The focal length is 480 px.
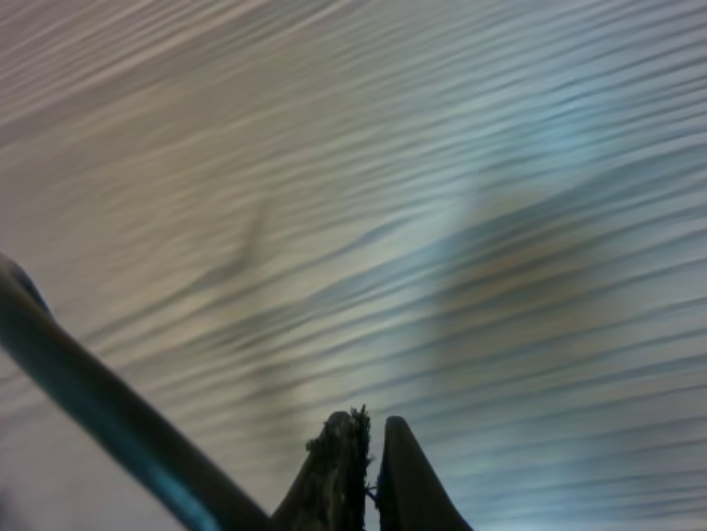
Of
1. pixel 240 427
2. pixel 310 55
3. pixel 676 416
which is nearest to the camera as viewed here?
pixel 676 416

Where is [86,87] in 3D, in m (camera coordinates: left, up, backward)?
(0.121, 0.081, -0.223)

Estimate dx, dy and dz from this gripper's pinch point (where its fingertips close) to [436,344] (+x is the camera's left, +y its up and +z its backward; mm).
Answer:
(-26, 5, -82)

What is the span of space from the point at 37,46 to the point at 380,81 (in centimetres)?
17.1

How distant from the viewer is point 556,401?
16.3 centimetres

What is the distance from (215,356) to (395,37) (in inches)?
5.84

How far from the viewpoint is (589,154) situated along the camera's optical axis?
6.03 inches

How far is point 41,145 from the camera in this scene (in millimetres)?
235

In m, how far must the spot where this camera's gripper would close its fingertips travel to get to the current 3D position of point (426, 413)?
0.091

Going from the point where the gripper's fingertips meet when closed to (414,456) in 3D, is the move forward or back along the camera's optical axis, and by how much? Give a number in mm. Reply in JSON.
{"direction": "back", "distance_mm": 22}

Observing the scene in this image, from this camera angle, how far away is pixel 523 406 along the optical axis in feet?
0.549

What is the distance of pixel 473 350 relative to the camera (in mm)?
172

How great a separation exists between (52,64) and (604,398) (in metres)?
0.274

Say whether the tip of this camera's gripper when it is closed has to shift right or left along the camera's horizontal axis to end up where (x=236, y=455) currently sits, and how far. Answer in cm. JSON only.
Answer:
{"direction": "left", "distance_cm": 5.6}

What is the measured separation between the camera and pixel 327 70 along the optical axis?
182 millimetres

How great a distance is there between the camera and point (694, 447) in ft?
0.491

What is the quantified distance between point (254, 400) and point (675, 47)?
200 mm

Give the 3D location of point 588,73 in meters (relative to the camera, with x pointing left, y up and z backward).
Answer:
(-0.077, 0.063, -0.151)

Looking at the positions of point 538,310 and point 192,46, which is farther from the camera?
point 192,46

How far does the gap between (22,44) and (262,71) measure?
5.15 inches

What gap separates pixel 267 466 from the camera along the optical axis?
0.207 metres

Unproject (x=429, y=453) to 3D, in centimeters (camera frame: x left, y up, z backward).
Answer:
(-2.9, -7.2, -18.1)

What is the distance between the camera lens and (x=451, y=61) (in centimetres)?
16.6

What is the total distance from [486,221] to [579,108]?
4.8 cm

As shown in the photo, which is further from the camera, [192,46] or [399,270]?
[192,46]

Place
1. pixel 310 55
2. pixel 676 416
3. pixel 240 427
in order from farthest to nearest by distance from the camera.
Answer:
pixel 240 427 → pixel 310 55 → pixel 676 416

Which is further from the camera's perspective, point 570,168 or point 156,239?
point 156,239
